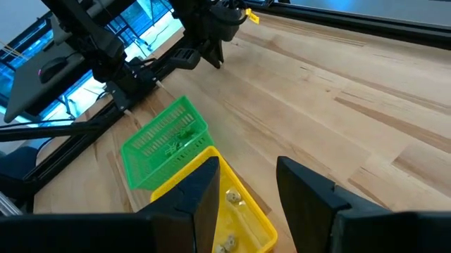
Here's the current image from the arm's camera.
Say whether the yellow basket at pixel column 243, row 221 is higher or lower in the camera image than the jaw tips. lower
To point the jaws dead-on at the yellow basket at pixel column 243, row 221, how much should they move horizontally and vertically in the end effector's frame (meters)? 0.006 meters to the right, 0.163 meters down
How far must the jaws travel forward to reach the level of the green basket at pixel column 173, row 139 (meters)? 0.303 meters
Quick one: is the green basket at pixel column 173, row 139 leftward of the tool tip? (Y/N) Y
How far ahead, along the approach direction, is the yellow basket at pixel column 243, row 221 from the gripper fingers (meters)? 0.136 meters
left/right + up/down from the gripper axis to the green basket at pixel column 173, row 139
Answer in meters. 0.120 meters to the left, 0.121 meters down
